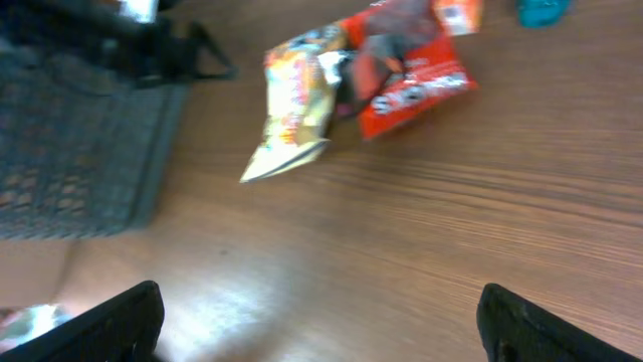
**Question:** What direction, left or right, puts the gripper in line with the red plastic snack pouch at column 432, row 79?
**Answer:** From what I can see, right.

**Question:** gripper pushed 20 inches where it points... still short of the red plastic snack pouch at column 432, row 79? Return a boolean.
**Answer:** False

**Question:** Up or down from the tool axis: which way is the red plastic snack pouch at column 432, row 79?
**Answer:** Move the gripper up.

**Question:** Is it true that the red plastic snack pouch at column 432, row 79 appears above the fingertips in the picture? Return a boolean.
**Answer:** True.

